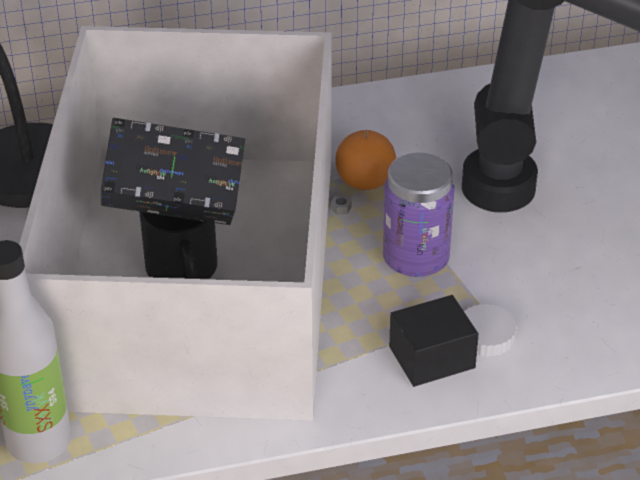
[INFO] range to the bottle at column 28, row 368 (meters): 1.34
[INFO] the jar at column 418, row 214 z-depth (meters): 1.54
[INFO] measured depth of the box at column 172, row 171 (meters): 1.50
[INFO] the spot at pixel column 305, row 224 z distance from camera (meters): 1.66
